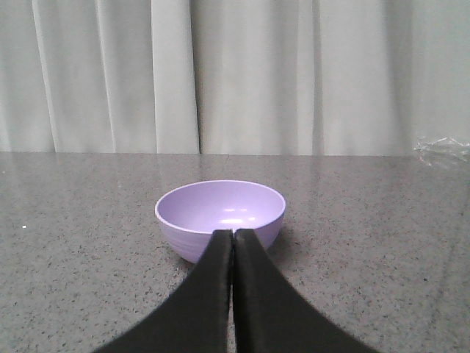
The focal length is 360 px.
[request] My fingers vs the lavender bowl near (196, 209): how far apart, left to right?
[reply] left by 4.0cm
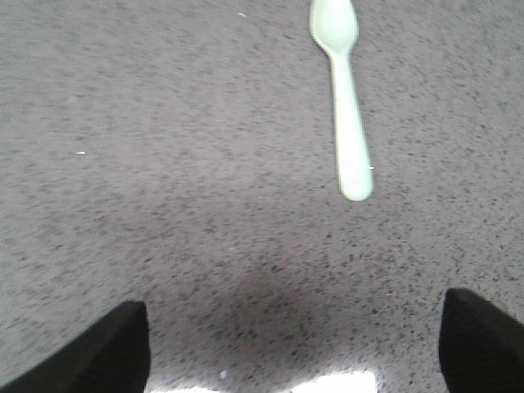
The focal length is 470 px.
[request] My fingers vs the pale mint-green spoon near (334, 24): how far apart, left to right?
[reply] right by 3.3cm
